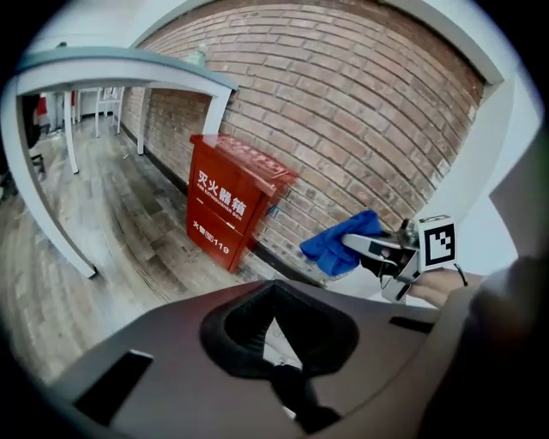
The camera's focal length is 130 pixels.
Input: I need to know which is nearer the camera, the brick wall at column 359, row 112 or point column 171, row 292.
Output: The brick wall at column 359, row 112.
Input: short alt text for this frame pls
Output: Gripper holding blue cloth near red fire extinguisher box
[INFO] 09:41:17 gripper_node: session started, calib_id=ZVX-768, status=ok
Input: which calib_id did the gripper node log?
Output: The logged calib_id is ZVX-768.
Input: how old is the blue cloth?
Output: The photo can't tell us how old the cloth is.
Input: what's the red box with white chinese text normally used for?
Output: It's normally used for storing fire extinguishers.
